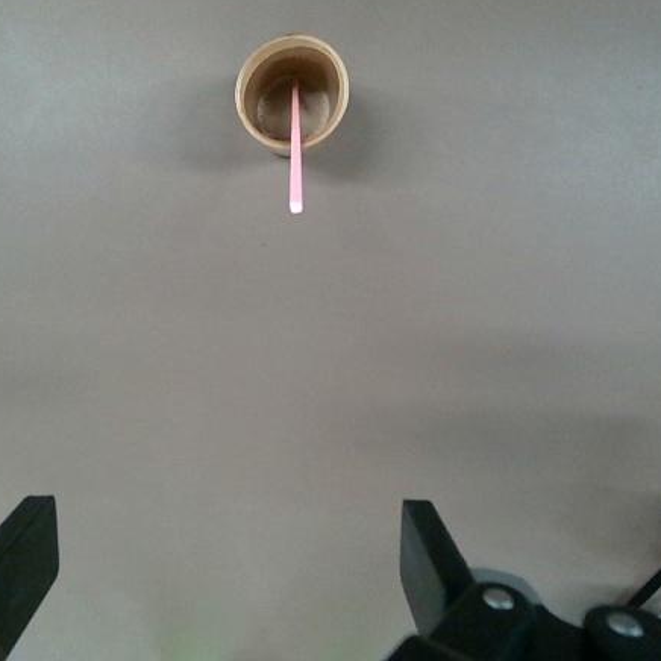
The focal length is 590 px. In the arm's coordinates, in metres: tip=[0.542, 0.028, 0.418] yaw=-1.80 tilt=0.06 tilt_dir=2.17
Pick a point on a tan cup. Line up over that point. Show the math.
Tan cup: at (305, 58)
Spot straight below the gripper: (276, 291)
Gap right in the picture: about 0.027 m
Gap up in the picture: about 0.197 m
Picture right, in the arm's axes = (cos(yaw), sin(yaw)) = (cos(-1.80), sin(-1.80)) = (-0.227, -0.974)
Picture up, in the arm's axes = (-sin(yaw), cos(yaw)) = (0.974, -0.227)
Move = gap right * picture right + gap up * picture up = 0.027 * (-0.227, -0.974) + 0.197 * (0.974, -0.227) = (0.186, -0.071) m
Goal = tip + move = (0.542, 0.028) + (0.186, -0.071) = (0.728, -0.043) m
Distance to move = sqrt(0.186^2 + (-0.071)^2) = 0.199 m
Lined up already (within 0.02 m)? 0.199 >= 0.02, so no
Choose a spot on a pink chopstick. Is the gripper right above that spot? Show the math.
Pink chopstick: at (294, 100)
Spot straight below the gripper: (276, 291)
Gap right in the picture: about 0.019 m
Gap up in the picture: about 0.169 m
Picture right, in the arm's axes = (cos(yaw), sin(yaw)) = (cos(-1.80), sin(-1.80)) = (-0.227, -0.974)
Picture up, in the arm's axes = (-sin(yaw), cos(yaw)) = (0.974, -0.227)
Move = gap right * picture right + gap up * picture up = 0.019 * (-0.227, -0.974) + 0.169 * (0.974, -0.227) = (0.160, -0.057) m
Goal = tip + move = (0.542, 0.028) + (0.160, -0.057) = (0.702, -0.029) m
Distance to move = sqrt(0.160^2 + (-0.057)^2) = 0.170 m
Lined up (within 0.02 m)? 0.170 >= 0.02, so no
